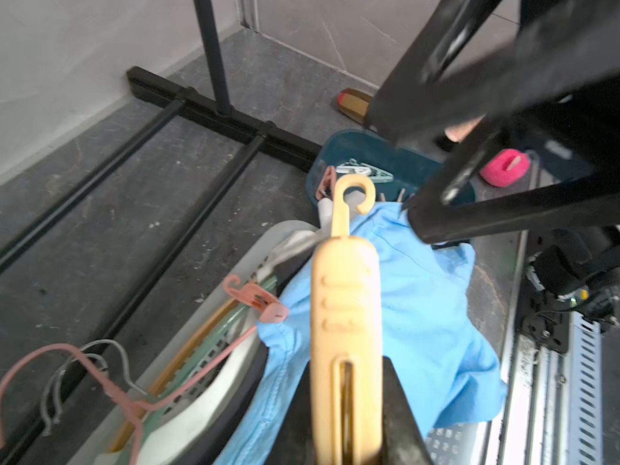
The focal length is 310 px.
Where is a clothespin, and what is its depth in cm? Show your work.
Position in the image: (357, 446)
Opposite edges: (311, 334), (381, 334)
Apparent size = 381 - 311 = 70 px
True size ~ 1.3 cm
Distance = focal length * true size / apparent size = 310 * 1.3 / 70 = 5.8 cm
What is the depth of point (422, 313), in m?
0.27
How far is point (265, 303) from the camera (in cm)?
25.3
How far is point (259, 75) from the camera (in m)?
0.65
